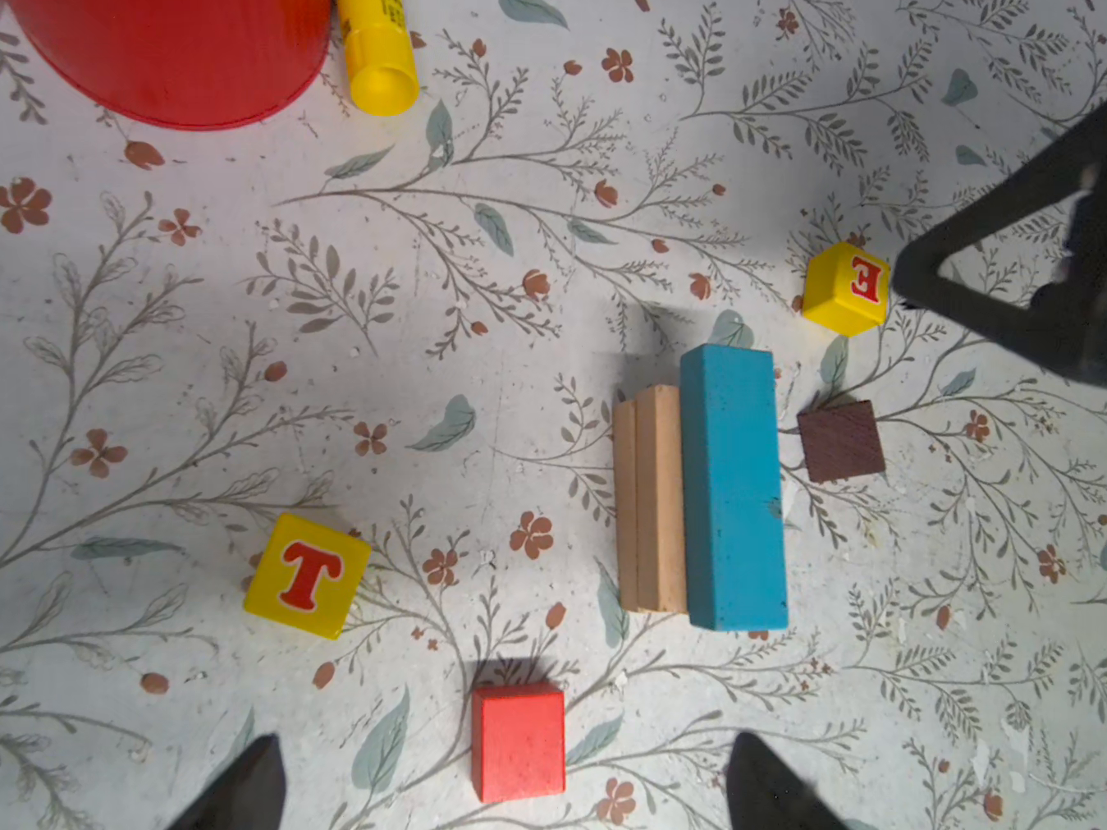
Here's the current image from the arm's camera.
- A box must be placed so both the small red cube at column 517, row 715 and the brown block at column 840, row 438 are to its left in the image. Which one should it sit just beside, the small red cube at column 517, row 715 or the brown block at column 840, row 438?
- the brown block
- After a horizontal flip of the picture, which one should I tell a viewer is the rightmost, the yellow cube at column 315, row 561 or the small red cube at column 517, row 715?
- the yellow cube
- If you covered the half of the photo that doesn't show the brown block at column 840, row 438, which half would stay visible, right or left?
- right
